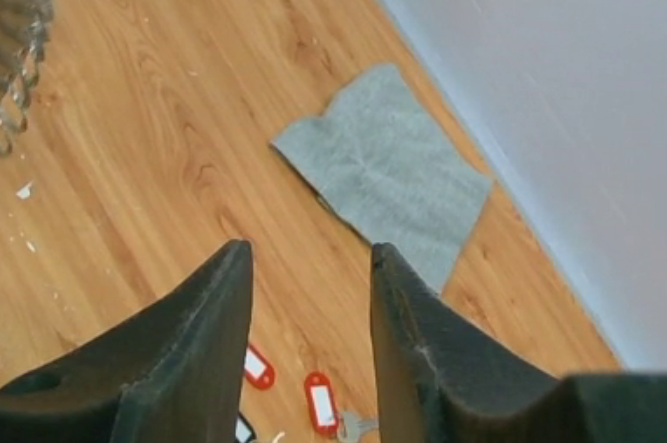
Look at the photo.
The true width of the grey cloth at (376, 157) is 19 centimeters.
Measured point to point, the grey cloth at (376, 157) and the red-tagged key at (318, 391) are 23 centimeters apart.
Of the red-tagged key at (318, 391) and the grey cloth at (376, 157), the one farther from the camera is the grey cloth.
